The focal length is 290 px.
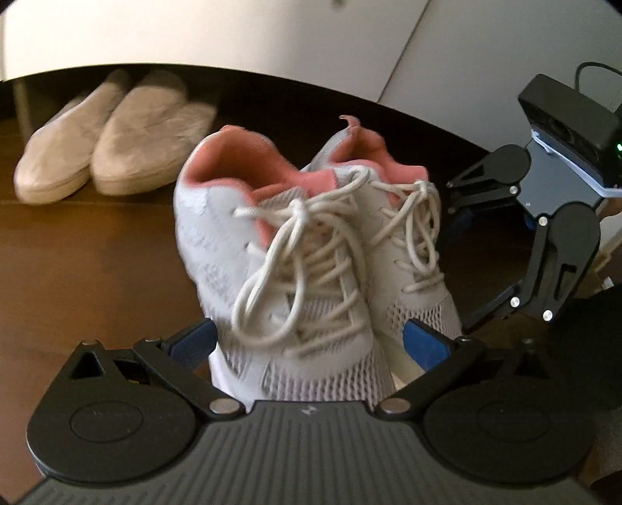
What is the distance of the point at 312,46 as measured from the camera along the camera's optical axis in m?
0.22

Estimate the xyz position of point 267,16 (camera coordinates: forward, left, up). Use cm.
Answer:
(18.7, 3.8, 20.1)

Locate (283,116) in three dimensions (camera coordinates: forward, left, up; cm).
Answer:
(41.4, 4.4, 20.7)

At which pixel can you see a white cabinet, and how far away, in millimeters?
(233, 35), 196 millimeters

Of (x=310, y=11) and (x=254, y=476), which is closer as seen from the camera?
(x=254, y=476)

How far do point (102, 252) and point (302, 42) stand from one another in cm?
25.0

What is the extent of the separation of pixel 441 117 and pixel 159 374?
366 millimetres

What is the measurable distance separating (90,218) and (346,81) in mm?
279

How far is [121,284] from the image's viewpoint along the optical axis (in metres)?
0.18

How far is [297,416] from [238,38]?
0.27 metres

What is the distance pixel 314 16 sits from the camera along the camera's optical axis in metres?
0.19

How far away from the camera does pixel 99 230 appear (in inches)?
8.01

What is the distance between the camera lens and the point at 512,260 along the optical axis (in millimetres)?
385

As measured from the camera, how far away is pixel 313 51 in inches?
8.84

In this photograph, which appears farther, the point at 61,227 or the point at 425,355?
the point at 61,227

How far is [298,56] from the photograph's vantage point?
0.742 feet

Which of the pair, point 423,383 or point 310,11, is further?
point 310,11

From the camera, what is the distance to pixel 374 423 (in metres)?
0.05
